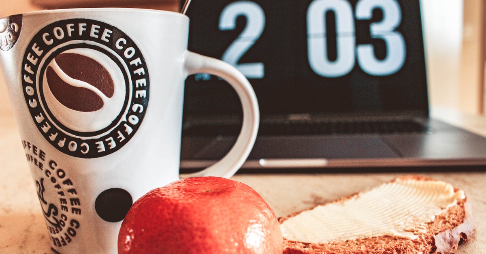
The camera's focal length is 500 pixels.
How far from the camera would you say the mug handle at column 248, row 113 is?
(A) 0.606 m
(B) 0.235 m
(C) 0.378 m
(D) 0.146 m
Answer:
B
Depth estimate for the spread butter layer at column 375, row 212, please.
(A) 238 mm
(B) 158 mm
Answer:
A
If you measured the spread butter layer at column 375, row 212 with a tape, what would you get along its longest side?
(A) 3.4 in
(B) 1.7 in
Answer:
A
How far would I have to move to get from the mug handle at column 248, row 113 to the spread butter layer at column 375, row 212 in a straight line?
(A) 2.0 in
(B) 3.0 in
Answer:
B
